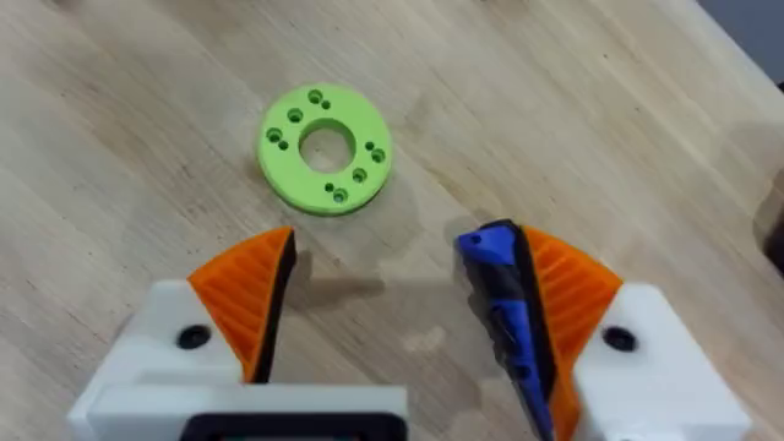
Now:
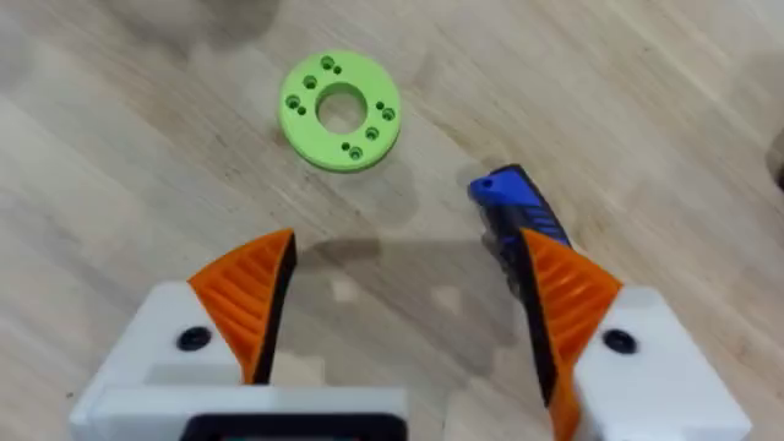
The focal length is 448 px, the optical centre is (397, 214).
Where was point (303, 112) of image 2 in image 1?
[284, 147]
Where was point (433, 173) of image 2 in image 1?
[421, 222]
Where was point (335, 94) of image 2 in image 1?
[320, 131]
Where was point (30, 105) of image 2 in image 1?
out of view
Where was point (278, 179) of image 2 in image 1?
[250, 219]
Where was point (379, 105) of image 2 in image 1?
[368, 146]
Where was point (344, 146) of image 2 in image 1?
[328, 187]
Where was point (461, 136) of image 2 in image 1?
[452, 184]
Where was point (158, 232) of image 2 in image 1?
[102, 272]
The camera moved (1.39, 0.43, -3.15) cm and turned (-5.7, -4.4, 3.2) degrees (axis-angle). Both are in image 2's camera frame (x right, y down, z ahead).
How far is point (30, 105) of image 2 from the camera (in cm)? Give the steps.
In image 1: out of view, so can't triangulate
Estimated depth ≈ 31.1 cm
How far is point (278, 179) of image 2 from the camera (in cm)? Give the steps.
In image 1: (250, 219)
Lens distortion: small
Without the rotation = (250, 219) rotated by (5.7, 4.4, -3.2) degrees = (286, 182)
Parallax in x = 286 - 278 = 8 px, too small to triangulate
Estimated depth ≈ 33.6 cm
